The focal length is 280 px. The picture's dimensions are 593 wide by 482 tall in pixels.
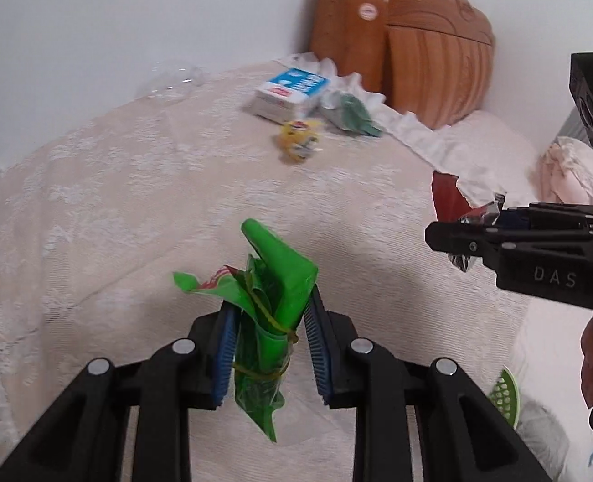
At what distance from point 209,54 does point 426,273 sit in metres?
0.459

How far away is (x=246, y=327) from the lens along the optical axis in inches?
4.29

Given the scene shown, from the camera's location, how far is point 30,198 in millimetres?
226

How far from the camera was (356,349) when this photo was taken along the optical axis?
0.078 meters

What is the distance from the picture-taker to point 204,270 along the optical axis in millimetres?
224

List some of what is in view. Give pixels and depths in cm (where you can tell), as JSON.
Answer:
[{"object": "pink bed", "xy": [499, 145], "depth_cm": 109.6}, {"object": "lace-covered table", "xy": [130, 214]}, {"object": "foil wrapper", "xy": [453, 200], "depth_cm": 16.2}, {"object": "crumpled green wrapper", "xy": [271, 296], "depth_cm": 11.2}]

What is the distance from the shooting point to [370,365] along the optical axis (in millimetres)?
72

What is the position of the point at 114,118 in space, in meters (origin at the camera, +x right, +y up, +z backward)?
(-0.266, 0.180, -0.323)

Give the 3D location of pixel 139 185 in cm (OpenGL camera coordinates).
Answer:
(-16.7, 5.8, -26.2)

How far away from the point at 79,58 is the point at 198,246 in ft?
1.094

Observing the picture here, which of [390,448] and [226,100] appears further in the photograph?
[226,100]

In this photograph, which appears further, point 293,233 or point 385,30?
point 385,30

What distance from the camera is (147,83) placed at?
348 mm

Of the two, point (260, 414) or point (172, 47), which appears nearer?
point (260, 414)

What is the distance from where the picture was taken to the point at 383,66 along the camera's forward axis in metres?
0.519

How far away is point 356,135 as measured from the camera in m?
0.363

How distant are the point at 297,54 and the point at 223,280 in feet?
1.818

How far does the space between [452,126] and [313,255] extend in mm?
1211
